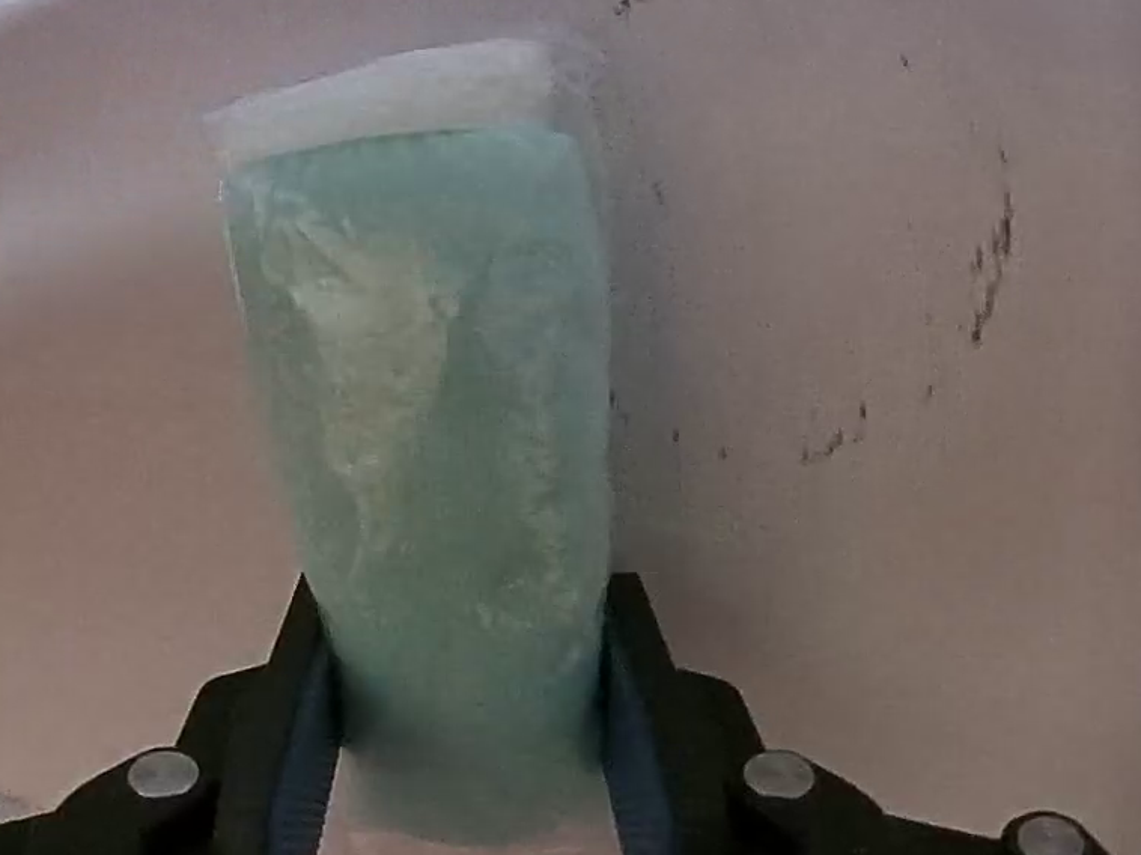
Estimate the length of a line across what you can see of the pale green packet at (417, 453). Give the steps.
Physical size ≈ 3.4 cm
Endpoints: (280, 473), (607, 427)
Apparent size = sqrt((607 - 280)^2 + (473 - 427)^2) = 330 px
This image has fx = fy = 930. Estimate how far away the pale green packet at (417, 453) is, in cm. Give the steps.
Distance from the camera = focal length * physical size / apparent size = 930 * 3.4 / 330 = 9.6 cm
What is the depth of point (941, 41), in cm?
10.1
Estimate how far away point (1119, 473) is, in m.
0.105
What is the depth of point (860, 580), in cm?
11.4
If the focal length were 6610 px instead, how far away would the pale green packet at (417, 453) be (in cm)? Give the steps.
Distance from the camera = focal length * physical size / apparent size = 6610 * 3.4 / 330 = 68.1 cm
